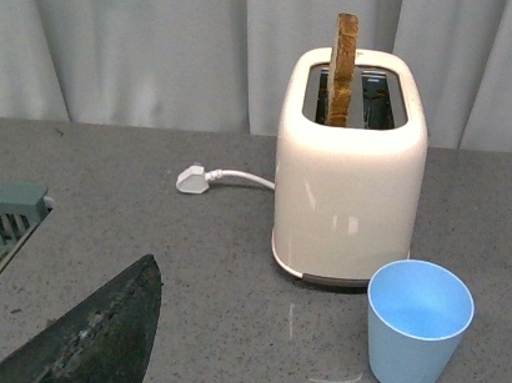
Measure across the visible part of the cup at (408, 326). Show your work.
True span: about 7.1 cm
Endpoints: (369, 326), (467, 326)
Span in the image = 467 - 369 = 98 px
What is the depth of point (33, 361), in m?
0.07
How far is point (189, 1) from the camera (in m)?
0.63
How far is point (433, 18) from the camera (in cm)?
60.9
